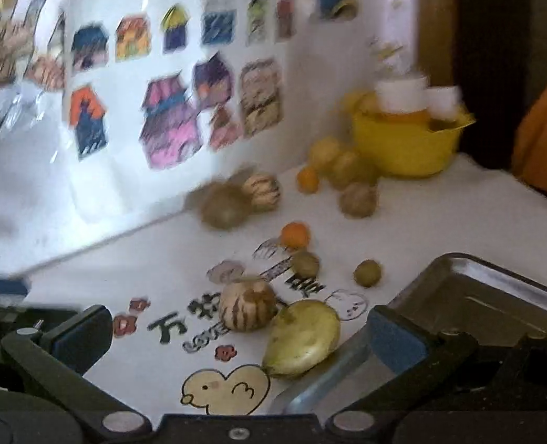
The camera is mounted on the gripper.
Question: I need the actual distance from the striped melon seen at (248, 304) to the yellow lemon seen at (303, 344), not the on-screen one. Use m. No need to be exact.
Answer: 0.07 metres.

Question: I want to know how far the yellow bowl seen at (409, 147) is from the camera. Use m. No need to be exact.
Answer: 0.54 metres.

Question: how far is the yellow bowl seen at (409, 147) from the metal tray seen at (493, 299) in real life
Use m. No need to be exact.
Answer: 0.26 metres.

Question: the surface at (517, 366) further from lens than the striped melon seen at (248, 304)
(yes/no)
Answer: No.

